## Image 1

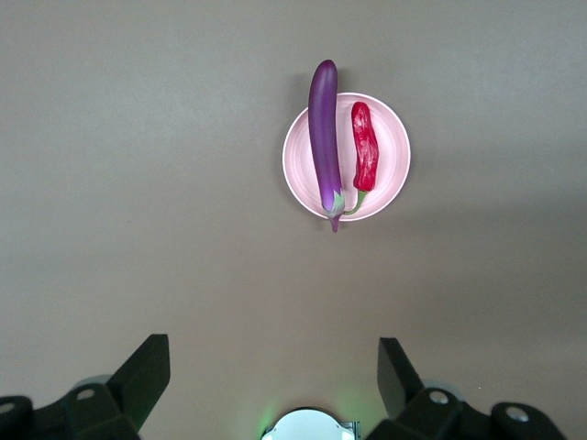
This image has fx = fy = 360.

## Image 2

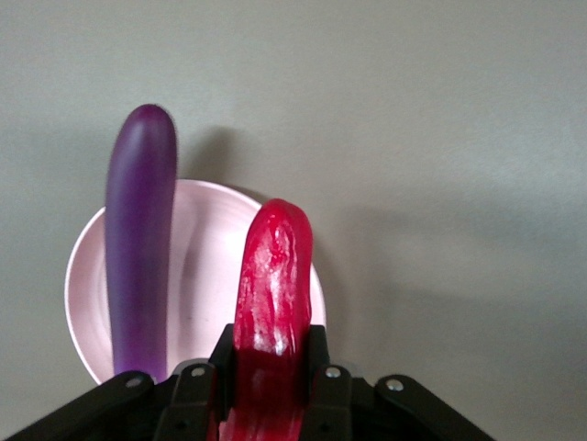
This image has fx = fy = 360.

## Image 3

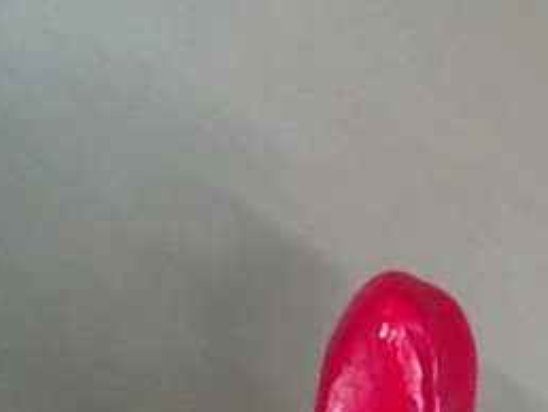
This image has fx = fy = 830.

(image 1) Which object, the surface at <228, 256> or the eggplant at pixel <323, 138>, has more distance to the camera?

The surface at <228, 256>.

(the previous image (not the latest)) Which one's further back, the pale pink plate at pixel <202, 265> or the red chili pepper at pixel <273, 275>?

The pale pink plate.

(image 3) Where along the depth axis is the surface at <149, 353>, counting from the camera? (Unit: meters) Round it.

Approx. 0.23 m.

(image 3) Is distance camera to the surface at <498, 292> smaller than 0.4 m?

Yes.

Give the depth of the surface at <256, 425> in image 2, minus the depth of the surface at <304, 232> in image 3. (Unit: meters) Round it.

-0.10 m.

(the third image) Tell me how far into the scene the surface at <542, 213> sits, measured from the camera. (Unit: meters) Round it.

Approx. 0.22 m.

